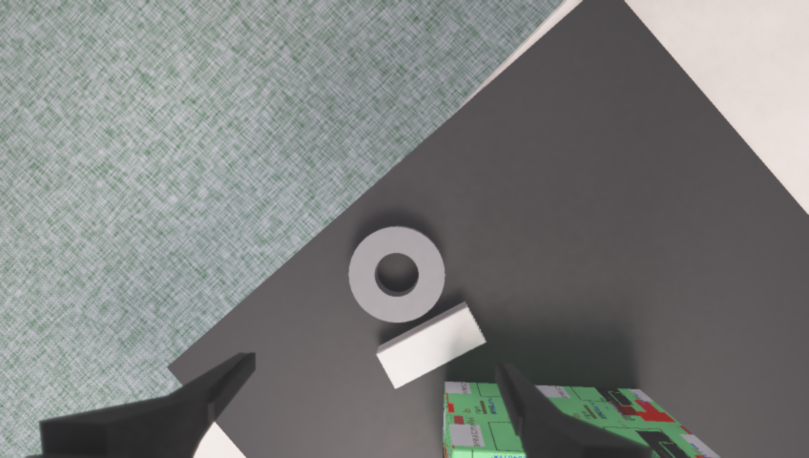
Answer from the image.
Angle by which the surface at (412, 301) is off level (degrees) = 0
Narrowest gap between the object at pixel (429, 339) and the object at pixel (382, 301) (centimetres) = 0.9
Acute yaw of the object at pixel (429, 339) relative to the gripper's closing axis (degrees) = 30
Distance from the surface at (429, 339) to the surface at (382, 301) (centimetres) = 4.4
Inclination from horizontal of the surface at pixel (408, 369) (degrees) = 0
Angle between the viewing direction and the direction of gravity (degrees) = 4
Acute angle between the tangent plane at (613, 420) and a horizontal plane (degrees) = 90
